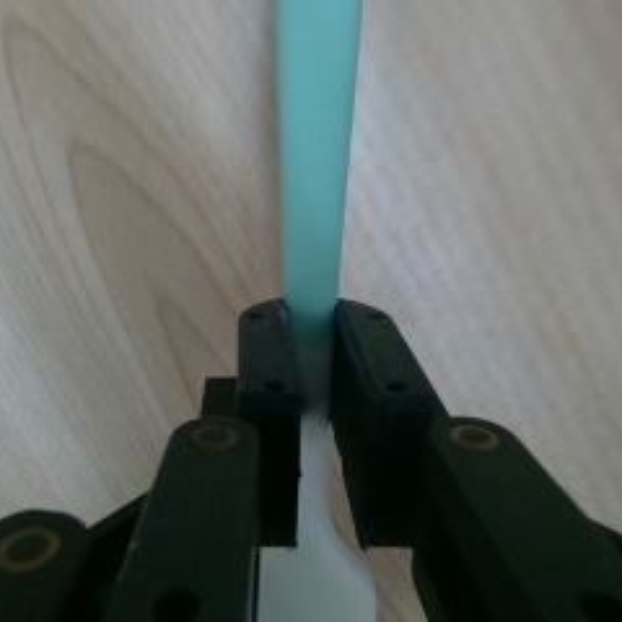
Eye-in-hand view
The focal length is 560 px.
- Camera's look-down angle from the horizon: 79 deg
